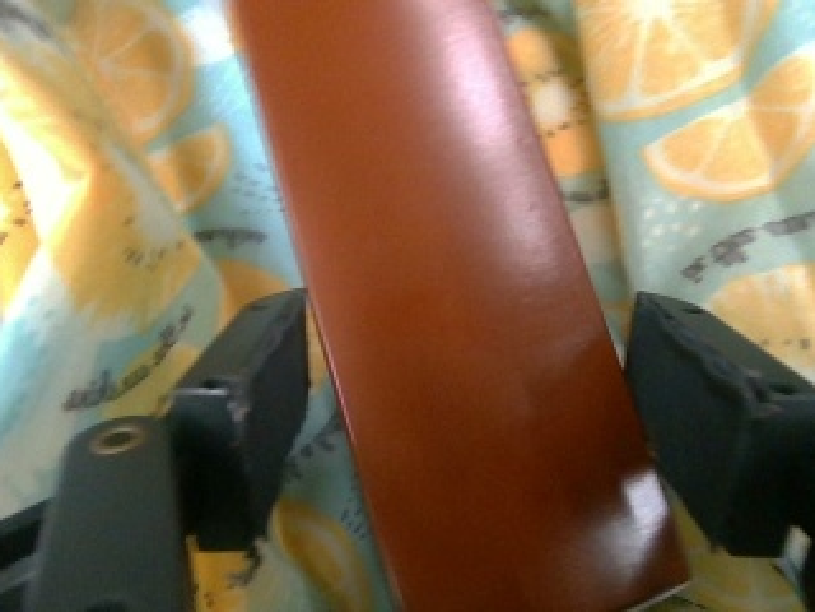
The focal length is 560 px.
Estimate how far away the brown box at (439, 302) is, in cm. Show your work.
Real size ≈ 4.5 cm
Opposite edges: (322, 336), (582, 262)
Apparent size = √((582 − 322)² + (336 − 262)²) = 270 px
Distance from the camera = focal length × real size / apparent size = 560 × 4.5 / 270 = 9.3 cm
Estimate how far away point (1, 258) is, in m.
0.12
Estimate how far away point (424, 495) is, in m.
0.09
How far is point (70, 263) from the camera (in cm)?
6.7
